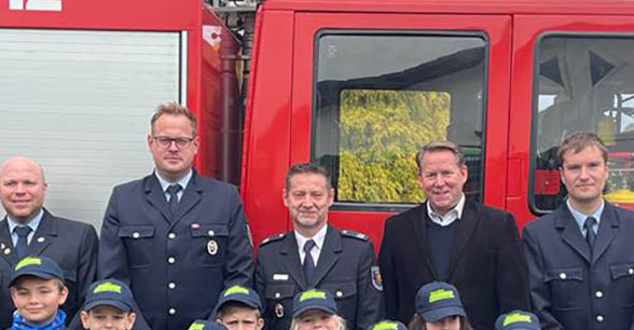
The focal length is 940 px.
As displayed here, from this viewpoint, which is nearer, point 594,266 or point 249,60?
point 594,266

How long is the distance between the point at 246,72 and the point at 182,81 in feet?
2.61

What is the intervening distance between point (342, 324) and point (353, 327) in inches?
11.5

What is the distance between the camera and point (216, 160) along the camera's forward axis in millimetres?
4557

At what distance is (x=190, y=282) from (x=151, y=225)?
0.91 ft

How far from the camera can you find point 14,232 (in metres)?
3.95

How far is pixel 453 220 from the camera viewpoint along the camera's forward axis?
12.6ft

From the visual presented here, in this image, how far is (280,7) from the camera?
417 cm

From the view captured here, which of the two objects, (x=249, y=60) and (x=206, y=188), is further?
(x=249, y=60)

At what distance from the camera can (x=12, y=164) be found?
12.7 ft

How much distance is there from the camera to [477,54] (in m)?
4.09

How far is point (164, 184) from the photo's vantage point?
3.94 m

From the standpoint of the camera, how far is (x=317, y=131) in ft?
13.5

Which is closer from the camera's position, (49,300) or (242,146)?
(49,300)

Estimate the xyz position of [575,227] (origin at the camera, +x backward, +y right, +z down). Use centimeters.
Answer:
(-379, 105, 25)

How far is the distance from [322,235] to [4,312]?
4.39 feet

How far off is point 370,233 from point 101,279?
1.16m

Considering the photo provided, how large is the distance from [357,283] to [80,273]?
115 centimetres

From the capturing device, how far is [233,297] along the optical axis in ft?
11.6

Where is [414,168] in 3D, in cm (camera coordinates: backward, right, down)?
(-411, 43, 2)

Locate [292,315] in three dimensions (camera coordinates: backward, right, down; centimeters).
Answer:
(-369, -10, 59)
